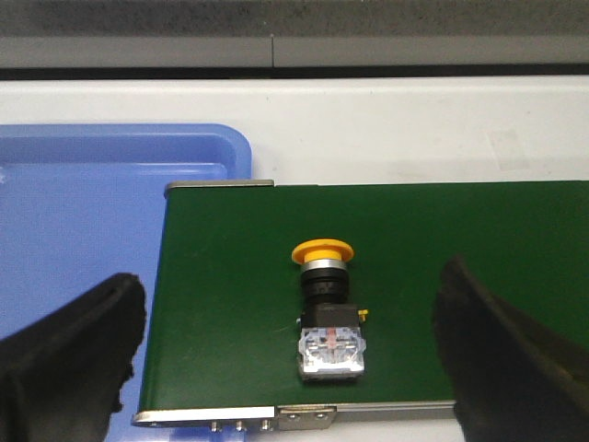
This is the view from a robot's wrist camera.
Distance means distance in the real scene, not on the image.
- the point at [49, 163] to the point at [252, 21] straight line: 229 mm.
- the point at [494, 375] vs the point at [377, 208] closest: The point at [494, 375].
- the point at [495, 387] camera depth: 82 mm.
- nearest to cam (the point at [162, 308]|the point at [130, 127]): The point at [162, 308].
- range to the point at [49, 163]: 418 mm.
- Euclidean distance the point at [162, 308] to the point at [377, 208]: 159 mm.
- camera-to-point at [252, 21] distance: 425 mm.
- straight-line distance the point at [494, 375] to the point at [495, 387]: 2 mm.
